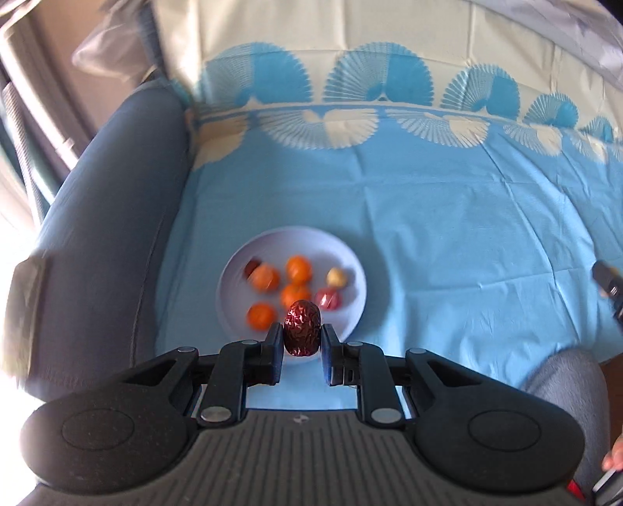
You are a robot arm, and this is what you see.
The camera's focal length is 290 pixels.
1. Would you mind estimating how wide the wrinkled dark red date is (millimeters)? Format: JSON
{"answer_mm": 19}
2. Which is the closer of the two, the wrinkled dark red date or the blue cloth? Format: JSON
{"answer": "wrinkled dark red date"}
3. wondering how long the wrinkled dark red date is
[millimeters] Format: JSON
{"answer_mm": 29}
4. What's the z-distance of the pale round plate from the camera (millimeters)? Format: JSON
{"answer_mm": 400}
